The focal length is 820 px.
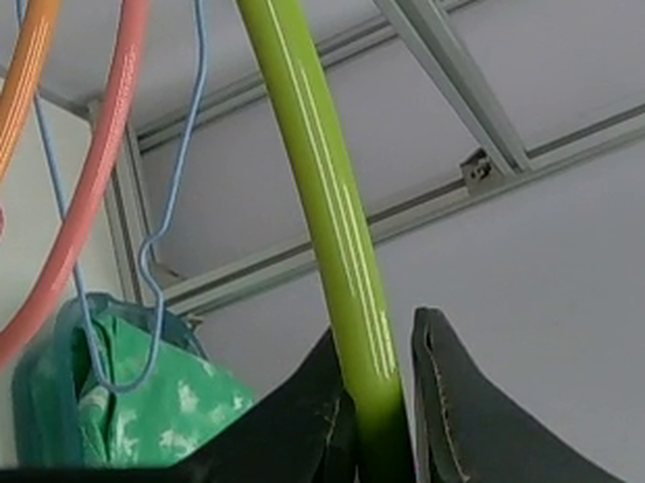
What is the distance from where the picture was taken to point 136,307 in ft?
2.824

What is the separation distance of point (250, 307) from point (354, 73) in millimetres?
341

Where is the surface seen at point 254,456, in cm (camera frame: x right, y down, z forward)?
(-0.7, 2.1, 8.1)

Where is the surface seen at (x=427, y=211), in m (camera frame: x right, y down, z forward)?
(0.114, -0.033, 0.874)

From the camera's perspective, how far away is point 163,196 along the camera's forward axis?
1.172 metres

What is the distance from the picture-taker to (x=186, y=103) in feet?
3.805

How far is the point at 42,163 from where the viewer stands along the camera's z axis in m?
0.949

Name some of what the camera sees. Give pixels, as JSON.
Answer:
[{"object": "hanger", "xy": [302, 132]}]

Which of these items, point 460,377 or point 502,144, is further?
point 502,144

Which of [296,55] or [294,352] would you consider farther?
[294,352]

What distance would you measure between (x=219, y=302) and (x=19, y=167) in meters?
0.263

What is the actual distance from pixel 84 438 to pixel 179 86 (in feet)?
1.810

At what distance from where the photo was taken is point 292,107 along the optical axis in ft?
0.319

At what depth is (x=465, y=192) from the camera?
85.5 cm

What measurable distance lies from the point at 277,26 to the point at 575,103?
36.55 inches

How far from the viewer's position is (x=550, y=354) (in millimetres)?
907

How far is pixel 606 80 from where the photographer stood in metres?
0.950

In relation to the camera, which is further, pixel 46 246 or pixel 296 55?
pixel 46 246
